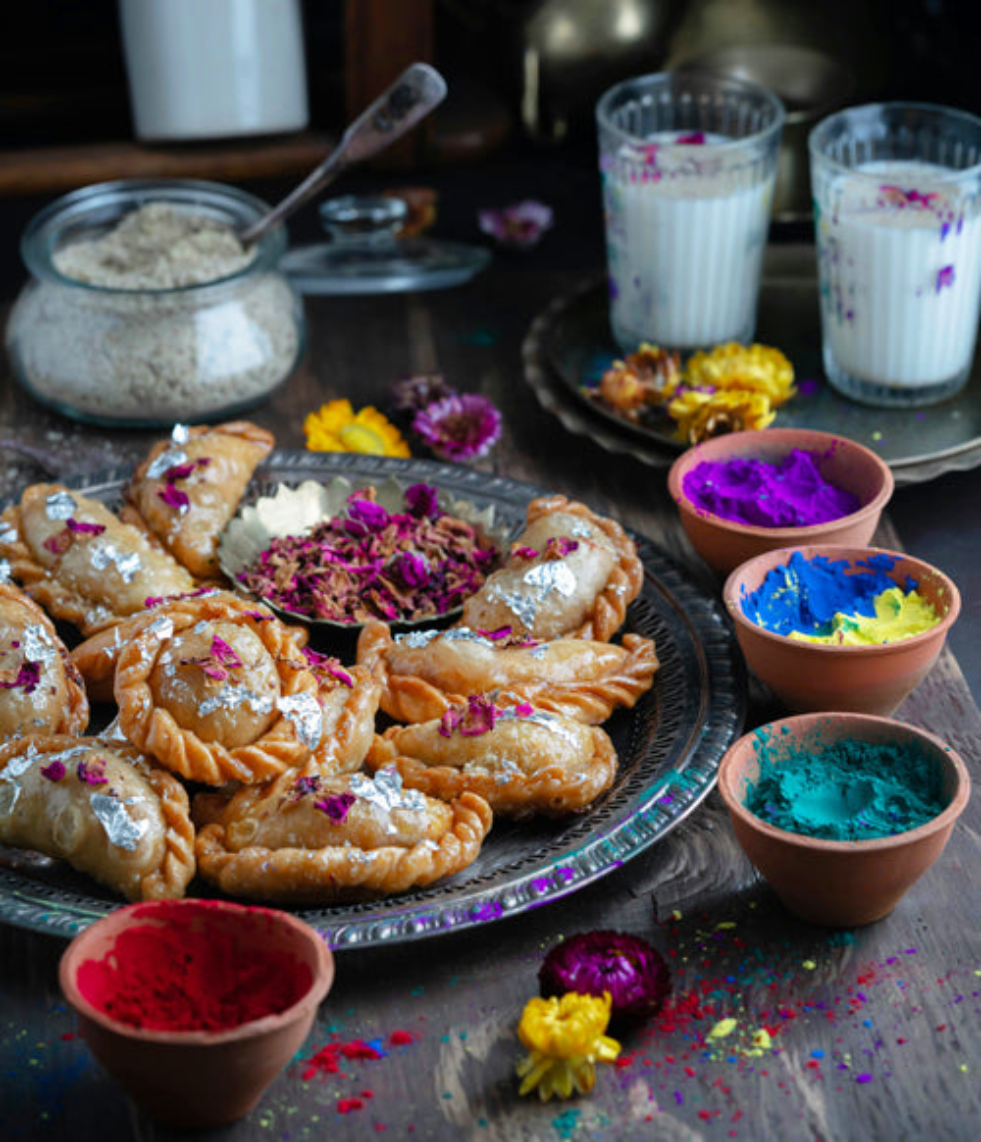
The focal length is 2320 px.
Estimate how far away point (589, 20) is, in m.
1.10
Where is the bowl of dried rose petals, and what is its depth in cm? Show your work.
Pixel: (361, 552)
Endpoints: (218, 552), (507, 550)
Span in pixels = sqrt((507 - 218)^2 + (552 - 550)^2) = 289 px
Actual span: about 10.2 cm
Depth = focal length * actual span / span in pixels = 2320 * 10.2 / 289 = 81.9 cm
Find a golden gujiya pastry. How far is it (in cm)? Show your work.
Pixel: (342, 840)
Endpoints: (197, 852), (491, 821)
Span in pixels = sqrt((491 - 197)^2 + (852 - 821)^2) = 296 px
Actual span: about 8.8 cm
Depth = focal length * actual span / span in pixels = 2320 * 8.8 / 296 = 69.0 cm
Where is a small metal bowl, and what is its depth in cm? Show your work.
Pixel: (328, 507)
Endpoints: (222, 538), (509, 534)
Span in pixels = sqrt((509 - 222)^2 + (538 - 534)^2) = 287 px
Actual span: about 10.4 cm
Depth = focal length * actual span / span in pixels = 2320 * 10.4 / 287 = 84.1 cm
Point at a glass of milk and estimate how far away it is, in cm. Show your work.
Pixel: (687, 207)
Endpoints: (679, 350), (693, 73)
Span in pixels = sqrt((693 - 679)^2 + (350 - 73)^2) = 277 px
Actual span: about 11.3 cm
Depth = focal length * actual span / span in pixels = 2320 * 11.3 / 277 = 94.6 cm
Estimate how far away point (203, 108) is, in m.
1.10
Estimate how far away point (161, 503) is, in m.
0.83
